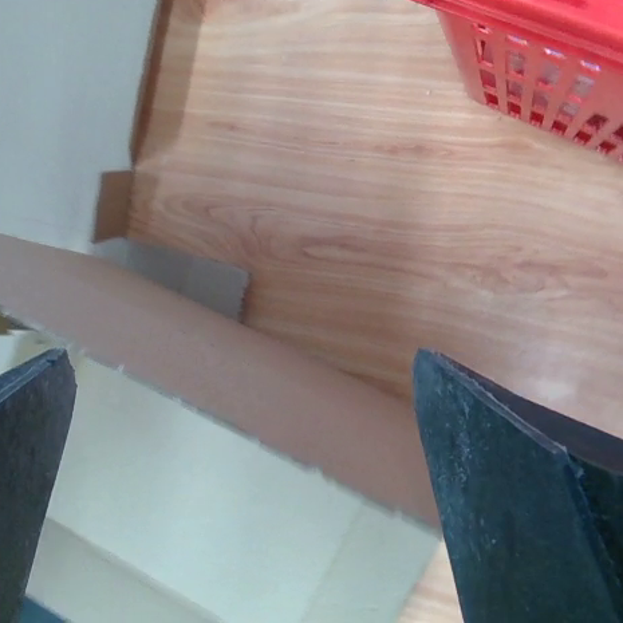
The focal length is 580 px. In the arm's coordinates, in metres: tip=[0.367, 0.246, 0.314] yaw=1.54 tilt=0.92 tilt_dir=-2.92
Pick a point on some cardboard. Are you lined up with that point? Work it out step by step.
Cardboard: at (241, 501)
Where the gripper would land if it went straight down: (362, 323)
Gap right in the picture ≈ -0.099 m
Gap up in the picture ≈ -0.145 m
Picture right, in the arm's axes = (cos(yaw), sin(yaw)) = (cos(1.54), sin(1.54)) = (0.031, 1.000)
Picture up, in the arm's axes = (-sin(yaw), cos(yaw)) = (-1.000, 0.031)
Move = gap right * picture right + gap up * picture up = -0.099 * (0.031, 1.000) + (-0.145) * (-1.000, 0.031) = (0.142, -0.103) m
New position = tip + move = (0.367, 0.246) + (0.142, -0.103) = (0.509, 0.143) m
Distance to move = sqrt(0.142^2 + (-0.103)^2) = 0.175 m
Lined up (within 0.02 m)? 0.175 >= 0.02, so no
